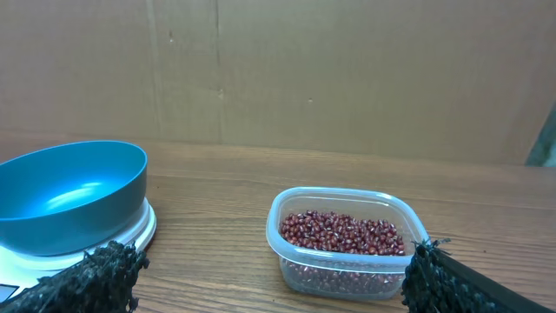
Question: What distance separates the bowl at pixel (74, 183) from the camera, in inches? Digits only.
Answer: 14.8

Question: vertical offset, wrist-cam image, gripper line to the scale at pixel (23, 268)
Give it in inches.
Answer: 5.7 down

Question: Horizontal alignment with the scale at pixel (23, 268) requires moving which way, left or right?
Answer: left

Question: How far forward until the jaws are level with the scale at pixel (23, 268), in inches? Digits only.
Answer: 5.2

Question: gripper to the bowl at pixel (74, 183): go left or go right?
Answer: left

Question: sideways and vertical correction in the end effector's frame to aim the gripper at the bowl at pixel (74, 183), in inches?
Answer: 10.7 left, then 4.7 down

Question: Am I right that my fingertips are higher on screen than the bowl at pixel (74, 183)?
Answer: no

